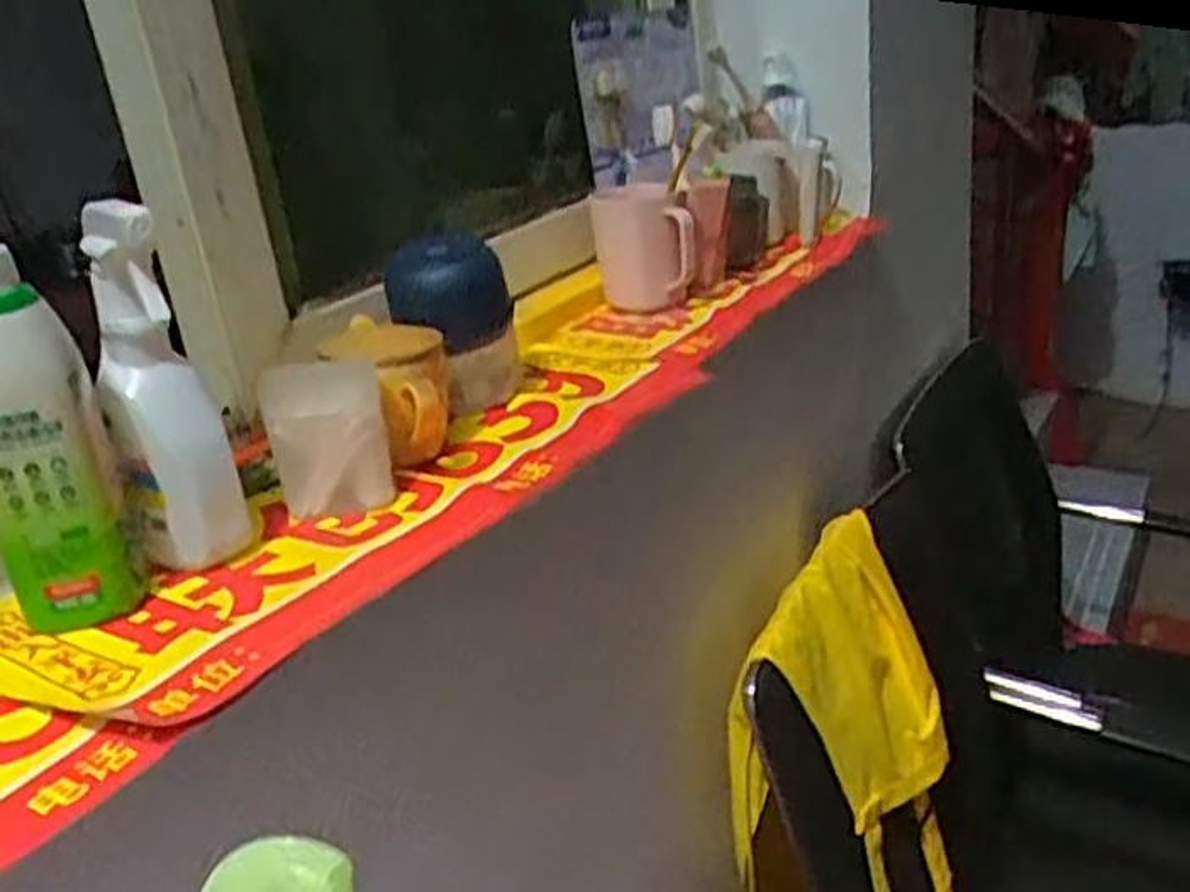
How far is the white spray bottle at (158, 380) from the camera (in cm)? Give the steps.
Edges: (97, 199), (211, 566)
Actual size ≈ 19.8 cm
Size in pixels = √((211 - 97)² + (566 - 199)²) = 384 px
Focal length ≈ 1040 px
Distance = focal length · actual size / size in pixels = 1040 · 19.8 / 384 = 53.6 cm
